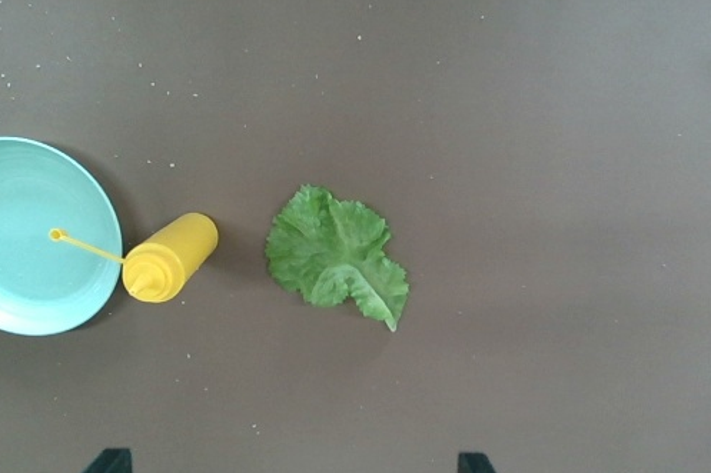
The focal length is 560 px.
To drag a cursor across this photo from the yellow squeeze bottle seen at (170, 257) to the green lettuce leaf, which way would you move the mouse, right or left?
right

Holding the gripper still, which way must the yellow squeeze bottle seen at (170, 257) be shifted, left or right as the camera sees it, to end up at the gripper?
right

